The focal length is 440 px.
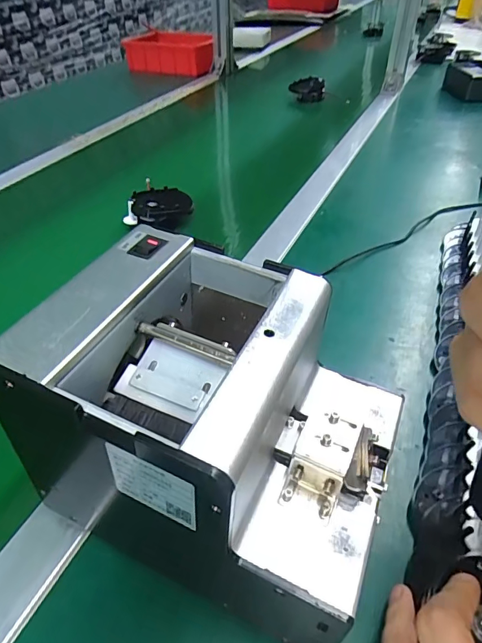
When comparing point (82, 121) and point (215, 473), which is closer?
point (215, 473)

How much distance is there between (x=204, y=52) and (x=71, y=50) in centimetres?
147.4

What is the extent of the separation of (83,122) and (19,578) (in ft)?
4.275

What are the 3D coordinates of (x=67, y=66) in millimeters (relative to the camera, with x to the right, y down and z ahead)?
(-869, -1272, 2159)

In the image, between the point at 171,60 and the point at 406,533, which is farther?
the point at 171,60

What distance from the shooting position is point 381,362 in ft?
1.261

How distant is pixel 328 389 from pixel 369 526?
7.8cm

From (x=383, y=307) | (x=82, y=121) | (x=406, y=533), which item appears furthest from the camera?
(x=82, y=121)

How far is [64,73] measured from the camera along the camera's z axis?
7.010 ft

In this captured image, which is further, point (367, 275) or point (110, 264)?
point (367, 275)

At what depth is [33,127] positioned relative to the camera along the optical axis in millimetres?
1273

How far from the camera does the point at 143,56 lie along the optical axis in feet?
3.492

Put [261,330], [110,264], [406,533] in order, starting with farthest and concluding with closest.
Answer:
[406,533]
[110,264]
[261,330]

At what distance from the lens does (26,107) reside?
1.242 metres

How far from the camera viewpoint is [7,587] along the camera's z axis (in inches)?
9.84

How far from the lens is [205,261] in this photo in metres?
0.250

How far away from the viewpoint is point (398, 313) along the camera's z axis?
0.429 m

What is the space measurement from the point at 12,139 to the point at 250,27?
3.228ft

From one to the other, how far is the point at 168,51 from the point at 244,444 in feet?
3.678

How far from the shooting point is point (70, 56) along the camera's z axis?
2.135 metres

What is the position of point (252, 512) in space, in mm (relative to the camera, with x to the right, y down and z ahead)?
(5, 87, 205)

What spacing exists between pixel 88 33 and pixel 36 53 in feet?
1.375

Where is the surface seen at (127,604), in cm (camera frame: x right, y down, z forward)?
(-6.1, 15.2, 24.3)
